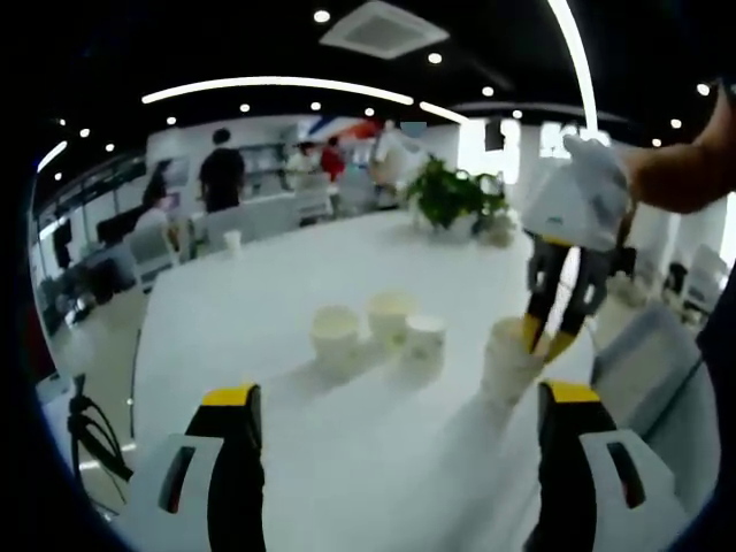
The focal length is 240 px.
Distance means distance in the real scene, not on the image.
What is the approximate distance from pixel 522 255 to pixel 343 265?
611mm

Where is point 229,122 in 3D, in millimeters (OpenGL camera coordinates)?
(-3104, 3044, -3128)

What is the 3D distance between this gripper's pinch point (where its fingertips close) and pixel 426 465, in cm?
16.5

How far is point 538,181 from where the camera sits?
0.143 m

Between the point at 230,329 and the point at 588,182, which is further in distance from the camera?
the point at 230,329

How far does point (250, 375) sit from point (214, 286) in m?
0.404

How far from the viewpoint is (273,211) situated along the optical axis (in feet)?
3.316

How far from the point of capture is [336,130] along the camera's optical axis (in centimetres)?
475.7

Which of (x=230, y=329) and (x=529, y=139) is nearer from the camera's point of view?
(x=230, y=329)

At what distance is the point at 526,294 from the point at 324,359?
474 millimetres

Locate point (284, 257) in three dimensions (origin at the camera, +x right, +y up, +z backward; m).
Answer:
(-0.360, 0.085, -0.760)

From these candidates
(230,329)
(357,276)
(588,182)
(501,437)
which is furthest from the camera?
(357,276)

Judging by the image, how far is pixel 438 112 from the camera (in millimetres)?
4403

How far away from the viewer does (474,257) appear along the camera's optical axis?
29.72 inches

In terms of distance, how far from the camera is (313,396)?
0.939ft

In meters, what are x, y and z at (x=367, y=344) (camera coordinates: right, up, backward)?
(-0.040, -0.100, -0.386)

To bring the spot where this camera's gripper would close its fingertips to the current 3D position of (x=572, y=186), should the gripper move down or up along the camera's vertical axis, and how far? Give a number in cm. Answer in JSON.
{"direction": "up", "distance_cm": 11.1}

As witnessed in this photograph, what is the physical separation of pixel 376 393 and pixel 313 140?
18.314 feet

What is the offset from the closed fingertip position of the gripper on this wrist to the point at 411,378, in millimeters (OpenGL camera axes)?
(28, -83, -196)

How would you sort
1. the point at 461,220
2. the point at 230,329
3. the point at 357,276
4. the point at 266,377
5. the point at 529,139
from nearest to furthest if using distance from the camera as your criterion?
1. the point at 266,377
2. the point at 230,329
3. the point at 357,276
4. the point at 461,220
5. the point at 529,139

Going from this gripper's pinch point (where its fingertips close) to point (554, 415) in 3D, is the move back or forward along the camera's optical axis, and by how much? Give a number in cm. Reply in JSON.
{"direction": "back", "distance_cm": 5.5}

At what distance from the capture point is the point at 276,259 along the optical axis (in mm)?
743

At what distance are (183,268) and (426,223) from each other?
1.027 meters

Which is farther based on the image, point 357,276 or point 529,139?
point 529,139

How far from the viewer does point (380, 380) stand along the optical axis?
0.318 meters

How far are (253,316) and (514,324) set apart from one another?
1.532 ft

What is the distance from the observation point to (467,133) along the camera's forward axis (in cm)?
482.0
